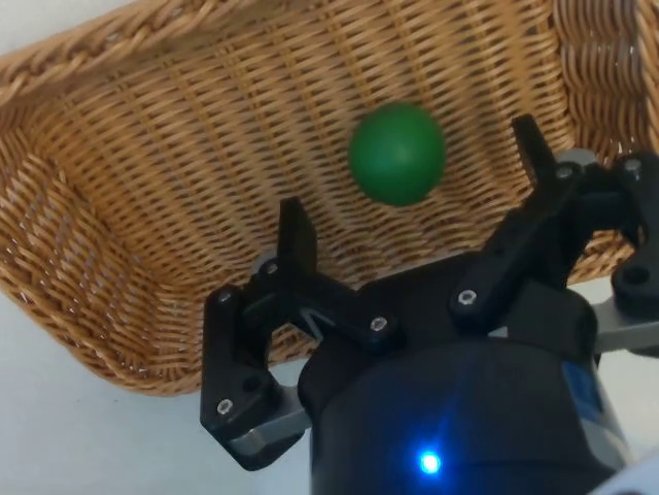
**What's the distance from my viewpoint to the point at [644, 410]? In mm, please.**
Around 486 millimeters.

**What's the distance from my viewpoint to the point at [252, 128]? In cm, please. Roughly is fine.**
Around 30 centimeters.

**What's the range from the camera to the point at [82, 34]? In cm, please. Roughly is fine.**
Around 22 centimeters.

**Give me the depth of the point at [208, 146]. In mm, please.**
Around 302 millimeters.

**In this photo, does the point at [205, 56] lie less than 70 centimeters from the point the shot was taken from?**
Yes.

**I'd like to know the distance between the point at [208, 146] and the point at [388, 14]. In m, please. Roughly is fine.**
Around 0.10 meters.

